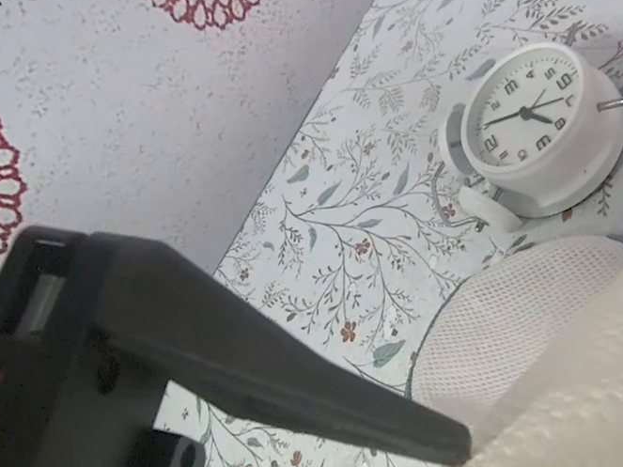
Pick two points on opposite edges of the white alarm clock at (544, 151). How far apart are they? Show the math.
True size ≈ 12.0 cm
Opposite edges: (479, 83), (586, 195)
Size in pixels = √((586 − 479)² + (195 − 83)²) = 155 px
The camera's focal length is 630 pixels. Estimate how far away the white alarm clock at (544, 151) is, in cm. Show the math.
Depth = focal length × true size / size in pixels = 630 × 12.0 / 155 = 48.8 cm
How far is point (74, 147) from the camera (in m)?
0.661
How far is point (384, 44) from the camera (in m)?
0.687
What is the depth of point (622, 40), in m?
0.488
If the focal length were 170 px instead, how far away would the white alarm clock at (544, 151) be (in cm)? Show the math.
Depth = focal length × true size / size in pixels = 170 × 12.0 / 155 = 13.2 cm
